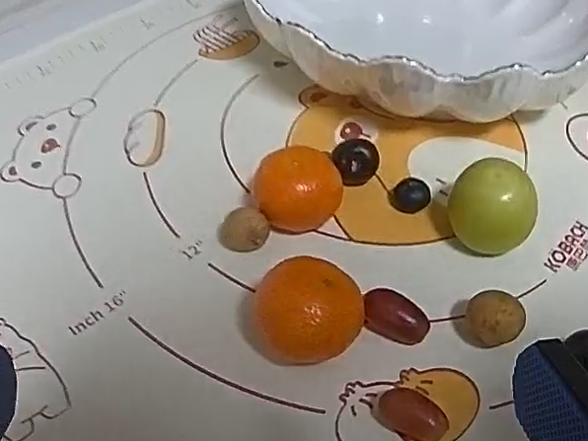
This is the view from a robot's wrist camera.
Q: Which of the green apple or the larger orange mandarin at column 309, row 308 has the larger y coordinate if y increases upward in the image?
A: the green apple
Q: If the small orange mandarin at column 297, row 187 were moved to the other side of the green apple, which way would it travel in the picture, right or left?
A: right
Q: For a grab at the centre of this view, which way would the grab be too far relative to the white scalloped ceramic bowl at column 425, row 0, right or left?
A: left
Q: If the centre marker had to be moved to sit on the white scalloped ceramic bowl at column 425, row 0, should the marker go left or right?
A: right
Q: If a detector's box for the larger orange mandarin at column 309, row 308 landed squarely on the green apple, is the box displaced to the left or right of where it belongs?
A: right
